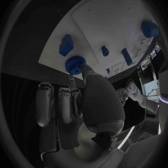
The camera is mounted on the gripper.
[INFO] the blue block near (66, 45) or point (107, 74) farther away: point (107, 74)
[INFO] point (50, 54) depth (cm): 9
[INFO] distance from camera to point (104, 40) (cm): 8
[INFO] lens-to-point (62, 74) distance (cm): 18
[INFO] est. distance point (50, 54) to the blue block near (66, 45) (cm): 6
